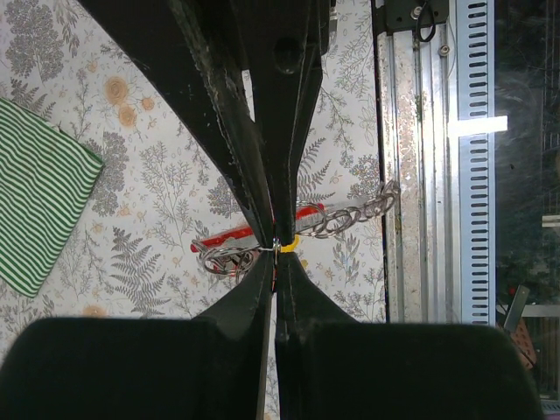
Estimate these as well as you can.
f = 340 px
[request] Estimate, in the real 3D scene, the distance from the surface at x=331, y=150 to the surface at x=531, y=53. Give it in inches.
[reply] 10 inches
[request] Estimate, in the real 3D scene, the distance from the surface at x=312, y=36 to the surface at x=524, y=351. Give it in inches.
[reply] 19 inches
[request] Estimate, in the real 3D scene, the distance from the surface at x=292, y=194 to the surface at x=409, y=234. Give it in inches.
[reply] 13 inches
